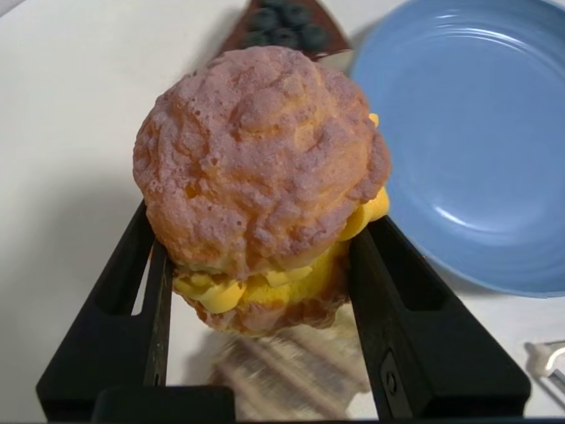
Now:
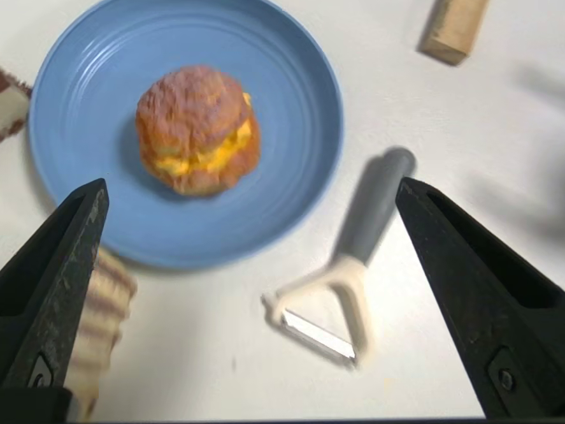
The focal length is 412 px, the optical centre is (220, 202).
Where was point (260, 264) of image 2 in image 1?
[529, 307]
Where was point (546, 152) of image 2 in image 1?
out of view
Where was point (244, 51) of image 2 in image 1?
[554, 85]
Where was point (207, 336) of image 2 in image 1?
hidden
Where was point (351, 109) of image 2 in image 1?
out of view
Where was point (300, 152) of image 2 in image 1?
out of view
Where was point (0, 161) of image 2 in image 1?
hidden
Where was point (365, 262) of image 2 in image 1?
out of view
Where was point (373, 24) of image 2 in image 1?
out of view
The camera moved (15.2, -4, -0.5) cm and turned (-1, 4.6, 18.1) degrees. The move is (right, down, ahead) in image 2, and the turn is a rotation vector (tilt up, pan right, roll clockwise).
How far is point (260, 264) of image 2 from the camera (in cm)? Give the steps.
Match in image 1: (529, 307)
Lens distortion: small
With the camera's turn undone = (529, 307) rotated by (1, -4.6, -18.1) degrees = (495, 204)
Shift in x = 495 − 260 = 235 px
Pixels from centre = 495 − 220 = 275 px
Depth = (focal length × move right − pixels from centre × move ahead) / shift = (412 × 15.2 − 275 × (-0.5)) / 235 = (6262.4 − (-137.5)) / 235 = 6399.9 / 235 = 27.2 cm
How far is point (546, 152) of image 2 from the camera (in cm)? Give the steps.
Match in image 1: out of view, so can't triangulate
Depth by eye ≈ 29.6 cm
